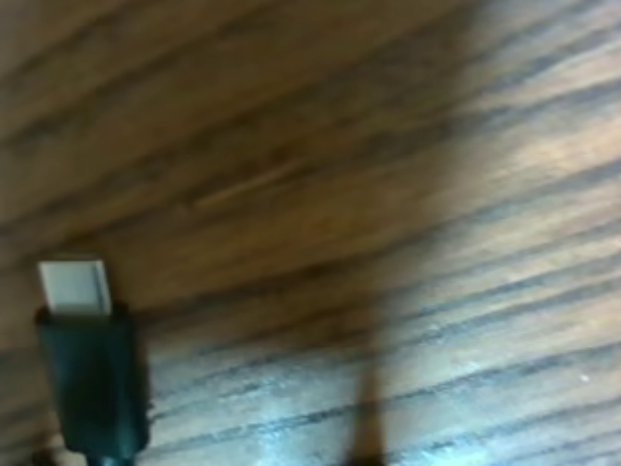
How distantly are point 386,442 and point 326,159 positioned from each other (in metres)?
0.04

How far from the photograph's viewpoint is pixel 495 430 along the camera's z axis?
0.310 ft

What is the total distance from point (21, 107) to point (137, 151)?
14mm

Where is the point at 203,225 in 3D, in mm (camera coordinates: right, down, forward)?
(-13, -1, 79)

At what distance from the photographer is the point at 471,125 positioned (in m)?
0.08

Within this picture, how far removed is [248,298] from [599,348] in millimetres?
47

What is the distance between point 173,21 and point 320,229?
30 millimetres

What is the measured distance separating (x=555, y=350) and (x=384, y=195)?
3.2cm

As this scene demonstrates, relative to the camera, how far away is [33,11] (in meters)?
0.07

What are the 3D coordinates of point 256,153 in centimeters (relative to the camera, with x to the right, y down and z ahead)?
(-0.7, -0.9, 7.6)

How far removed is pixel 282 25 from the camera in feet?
0.23

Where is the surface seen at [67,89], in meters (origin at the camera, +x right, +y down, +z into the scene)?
(-0.027, -0.016, 0.071)

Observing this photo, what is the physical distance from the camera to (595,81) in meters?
0.08

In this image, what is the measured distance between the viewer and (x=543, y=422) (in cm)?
9.5

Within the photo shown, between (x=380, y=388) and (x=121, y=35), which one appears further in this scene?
(x=380, y=388)

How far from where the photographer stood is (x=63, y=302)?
0.259 feet

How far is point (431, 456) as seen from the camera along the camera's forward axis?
0.10 meters

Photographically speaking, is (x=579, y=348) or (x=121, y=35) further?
(x=579, y=348)

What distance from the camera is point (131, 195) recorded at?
7.6cm
